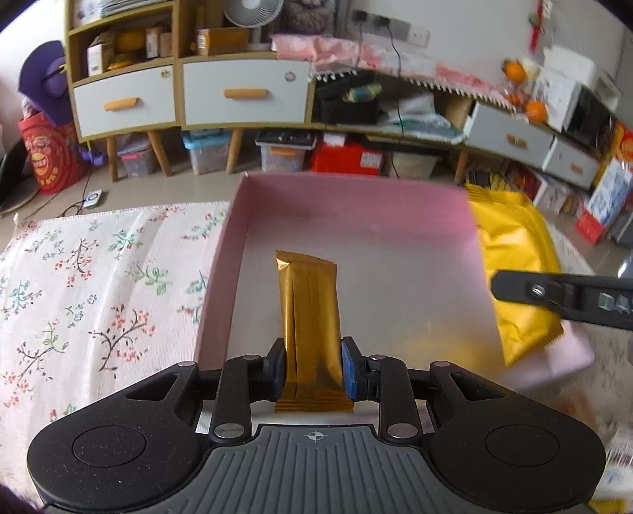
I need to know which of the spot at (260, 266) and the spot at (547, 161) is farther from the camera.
the spot at (547, 161)
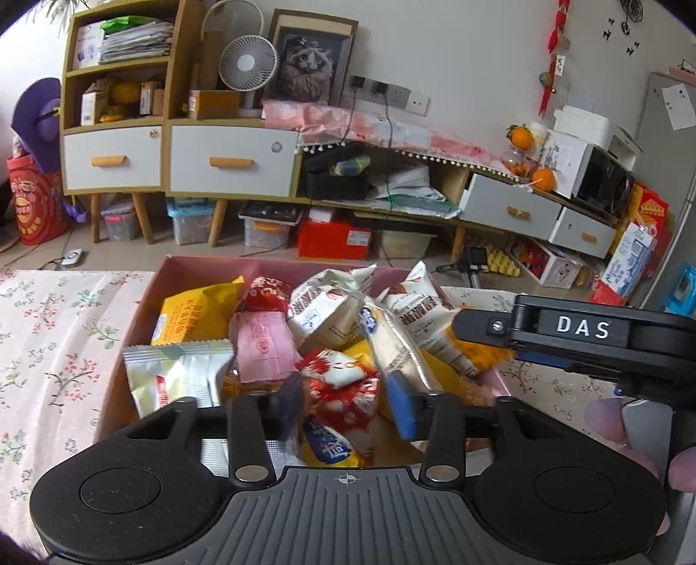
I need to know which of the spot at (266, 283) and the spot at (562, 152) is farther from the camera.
the spot at (562, 152)
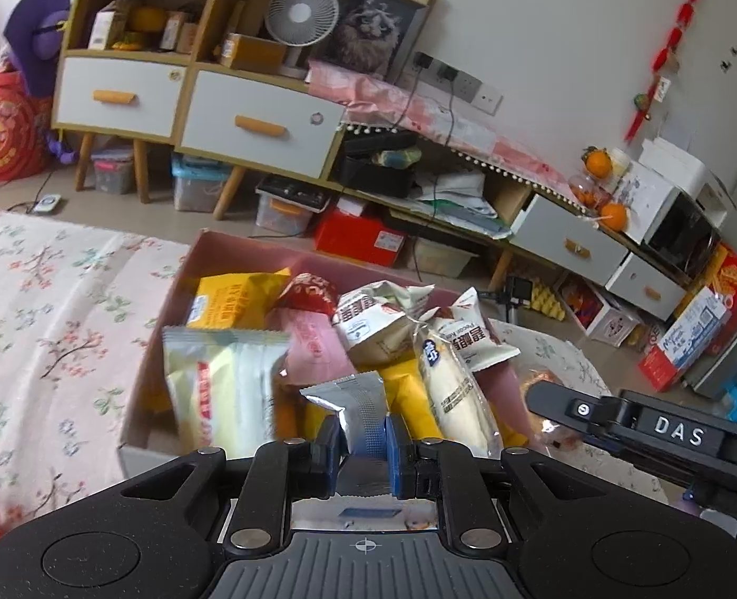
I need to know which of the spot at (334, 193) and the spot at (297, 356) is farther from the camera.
the spot at (334, 193)
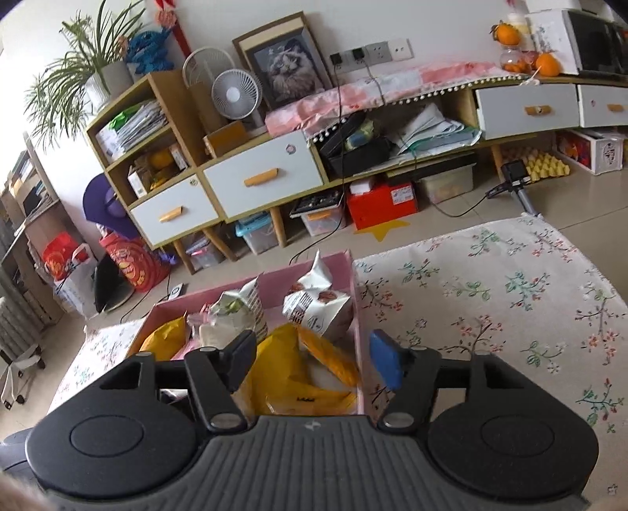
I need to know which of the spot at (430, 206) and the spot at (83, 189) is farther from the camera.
the spot at (83, 189)
